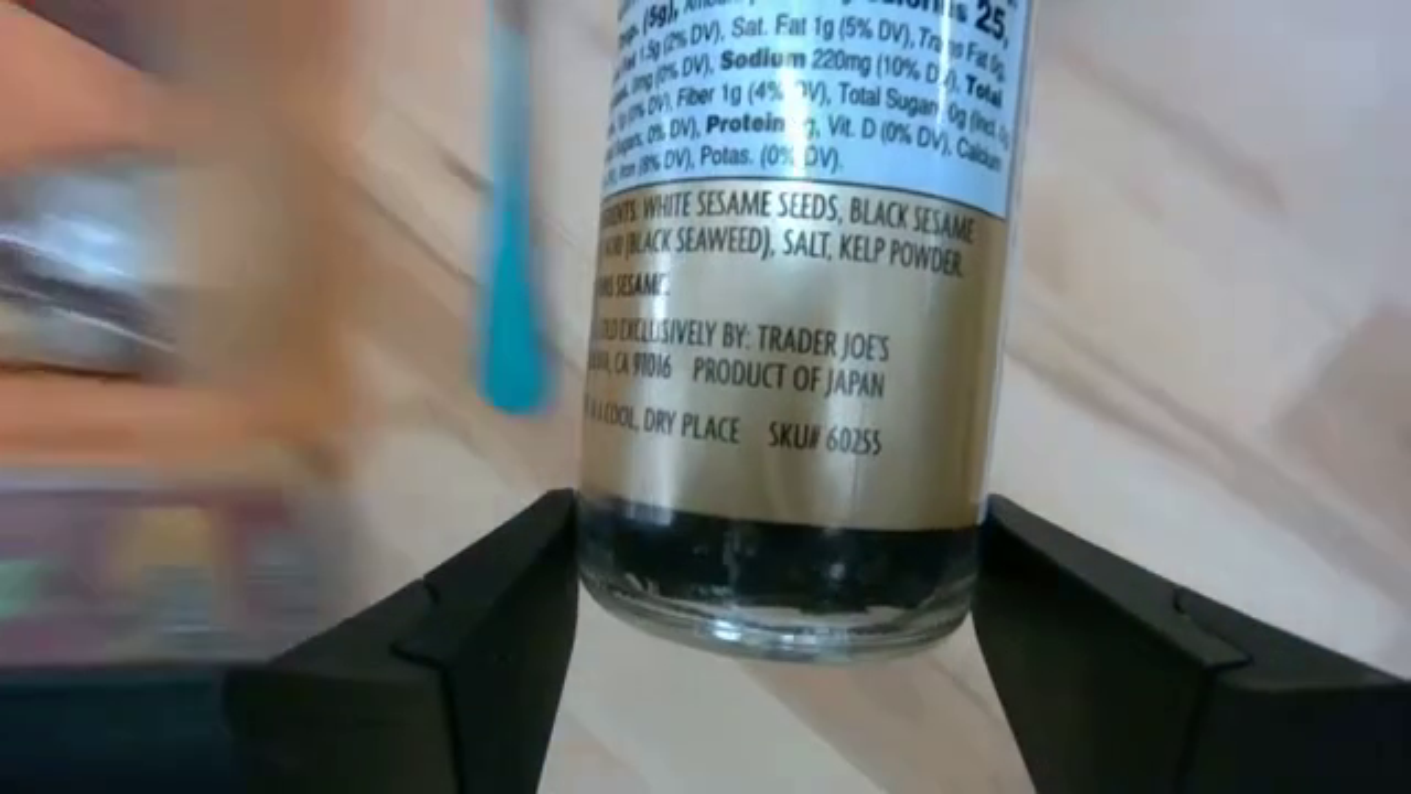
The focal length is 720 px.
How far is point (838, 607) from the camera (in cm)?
8.2
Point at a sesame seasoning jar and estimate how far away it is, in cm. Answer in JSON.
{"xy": [777, 398], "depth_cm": 8.1}
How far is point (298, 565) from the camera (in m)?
0.220
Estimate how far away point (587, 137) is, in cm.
21.0
